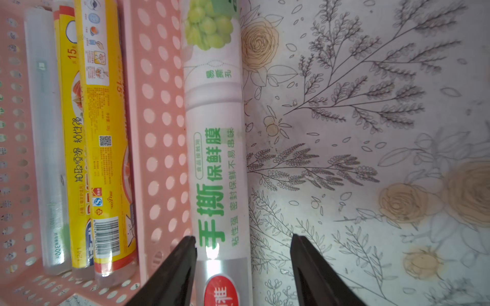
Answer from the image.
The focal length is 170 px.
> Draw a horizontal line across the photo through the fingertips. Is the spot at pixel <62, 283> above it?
No.
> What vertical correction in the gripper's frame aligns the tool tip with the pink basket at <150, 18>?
0.111 m up.
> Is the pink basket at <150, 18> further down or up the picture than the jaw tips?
Up.
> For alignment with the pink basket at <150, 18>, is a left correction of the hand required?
Yes.
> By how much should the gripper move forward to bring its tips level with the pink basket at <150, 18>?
0.079 m.
